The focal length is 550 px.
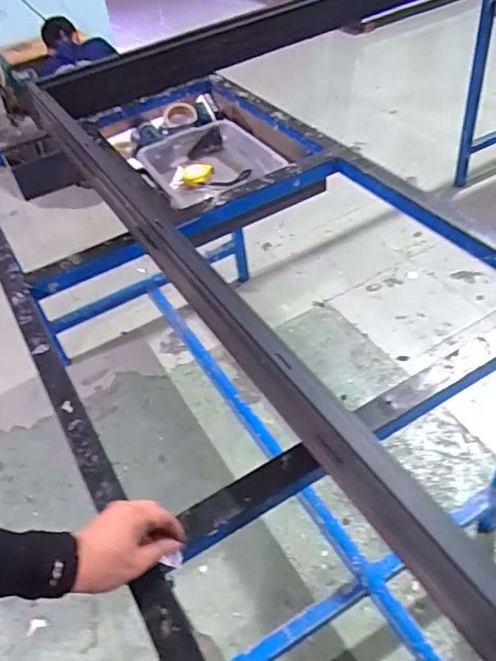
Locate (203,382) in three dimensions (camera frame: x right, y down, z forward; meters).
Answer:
(-0.151, 0.179, 1.875)

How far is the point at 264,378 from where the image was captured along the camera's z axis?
2.489ft

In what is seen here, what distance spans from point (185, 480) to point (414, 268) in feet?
4.08

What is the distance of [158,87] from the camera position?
5.788 ft

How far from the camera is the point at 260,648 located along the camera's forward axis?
113.1 centimetres

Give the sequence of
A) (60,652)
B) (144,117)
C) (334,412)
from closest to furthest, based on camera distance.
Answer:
1. (334,412)
2. (60,652)
3. (144,117)

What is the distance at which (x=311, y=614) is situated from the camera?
1.17m

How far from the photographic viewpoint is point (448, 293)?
213.0cm

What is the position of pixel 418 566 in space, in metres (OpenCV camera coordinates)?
(0.179, 0.247, 0.581)

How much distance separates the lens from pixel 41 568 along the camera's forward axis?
545 millimetres

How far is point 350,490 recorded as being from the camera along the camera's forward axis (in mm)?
673

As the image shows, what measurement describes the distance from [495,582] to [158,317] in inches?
64.46

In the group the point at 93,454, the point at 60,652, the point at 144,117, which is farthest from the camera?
the point at 144,117

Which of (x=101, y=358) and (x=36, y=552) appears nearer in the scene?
(x=36, y=552)

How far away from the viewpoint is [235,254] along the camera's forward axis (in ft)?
6.93

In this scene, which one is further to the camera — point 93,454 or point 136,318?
point 136,318

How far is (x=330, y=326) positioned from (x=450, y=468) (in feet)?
2.14

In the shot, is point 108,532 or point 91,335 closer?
point 108,532

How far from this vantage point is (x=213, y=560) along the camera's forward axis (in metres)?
1.49

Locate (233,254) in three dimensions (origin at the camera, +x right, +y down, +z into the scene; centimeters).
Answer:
(-5.5, -29.2, 210.6)

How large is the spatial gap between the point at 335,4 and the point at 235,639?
6.411ft

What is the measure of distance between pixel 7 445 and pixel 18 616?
56.2cm

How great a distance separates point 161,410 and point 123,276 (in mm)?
757
